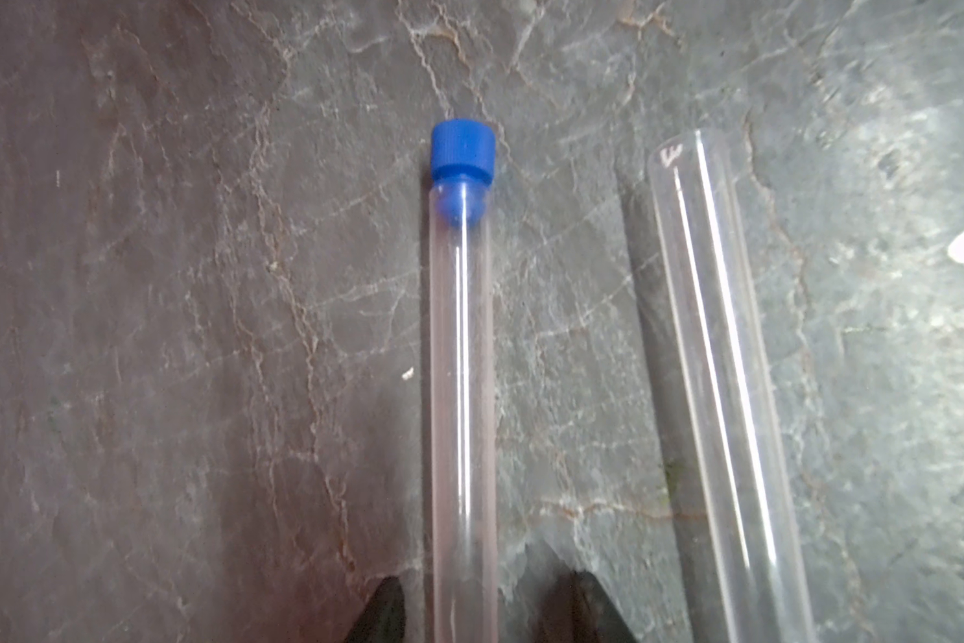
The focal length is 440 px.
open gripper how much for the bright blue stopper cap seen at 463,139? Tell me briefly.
About 1.5 centimetres, judging by the image.
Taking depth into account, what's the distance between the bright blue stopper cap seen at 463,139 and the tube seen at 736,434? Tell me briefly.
About 8.6 centimetres.
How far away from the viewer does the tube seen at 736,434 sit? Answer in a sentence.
The tube seen at 736,434 sits about 9.2 centimetres away.
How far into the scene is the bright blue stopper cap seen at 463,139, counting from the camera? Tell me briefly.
Maybe 10.1 centimetres.
